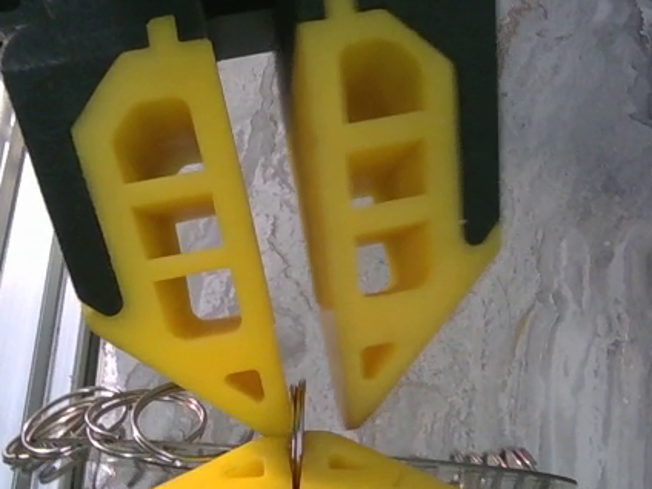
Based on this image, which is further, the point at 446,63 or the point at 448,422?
the point at 448,422

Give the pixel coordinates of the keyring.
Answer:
(297, 411)

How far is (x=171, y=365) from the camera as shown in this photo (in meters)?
0.085

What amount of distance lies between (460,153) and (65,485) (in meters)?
0.220

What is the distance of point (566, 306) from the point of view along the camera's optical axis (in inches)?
10.54

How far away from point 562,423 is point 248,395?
0.199 m

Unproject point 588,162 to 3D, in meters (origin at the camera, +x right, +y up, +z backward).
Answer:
(0.126, 0.040, -0.296)

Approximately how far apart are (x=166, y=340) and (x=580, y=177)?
25.7 centimetres

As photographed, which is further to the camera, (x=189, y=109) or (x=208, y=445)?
(x=208, y=445)

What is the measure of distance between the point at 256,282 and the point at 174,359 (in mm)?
16

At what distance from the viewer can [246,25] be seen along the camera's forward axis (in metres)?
0.116

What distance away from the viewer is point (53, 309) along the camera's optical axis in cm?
25.8

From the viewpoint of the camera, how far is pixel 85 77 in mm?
73

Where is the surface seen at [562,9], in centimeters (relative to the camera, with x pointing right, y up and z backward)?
(12.8, 12.8, -33.2)

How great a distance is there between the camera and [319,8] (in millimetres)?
75

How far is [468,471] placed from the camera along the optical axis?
9.36 inches

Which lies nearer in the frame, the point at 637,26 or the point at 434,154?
the point at 434,154

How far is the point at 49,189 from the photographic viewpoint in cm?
7.6
